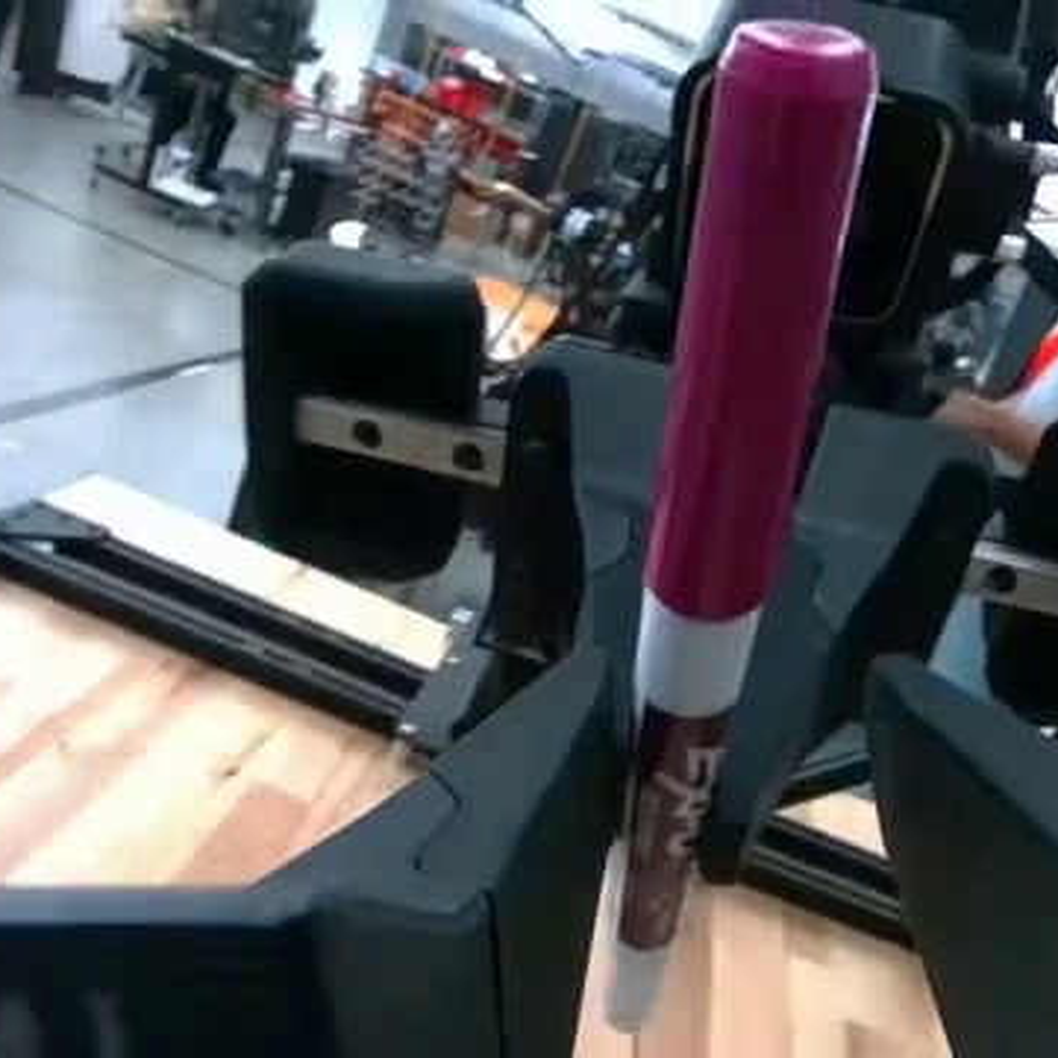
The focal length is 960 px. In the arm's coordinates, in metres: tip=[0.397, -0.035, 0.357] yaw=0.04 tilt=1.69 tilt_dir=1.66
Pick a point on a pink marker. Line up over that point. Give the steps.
Pink marker: at (797, 74)
Spot straight below the gripper: (710, 798)
Offset right in the picture ≈ -0.025 m (measured in the arm's xy plane; from this camera angle, the point appears right of the landing spot)
Offset up in the picture ≈ -0.034 m (measured in the arm's xy plane; from this camera angle, the point appears above the landing spot)
Picture right, in the arm's axes = (cos(yaw), sin(yaw)) = (cos(0.04), sin(0.04)) = (0.999, 0.040)
Picture up, in the arm's axes = (-sin(yaw), cos(yaw)) = (-0.040, 0.999)
Move = offset right × picture right + offset up × picture up = -0.025 × (0.999, 0.040) + (-0.034) × (-0.040, 0.999) = (-0.024, -0.035) m
Goal = tip + move = (0.397, -0.035) + (-0.024, -0.035) = (0.373, -0.070) m
Length of the move = √((-0.024)² + (-0.035)²) = 0.042 m
Already lined up (within 0.02 m)? 0.042 ≥ 0.02, so no
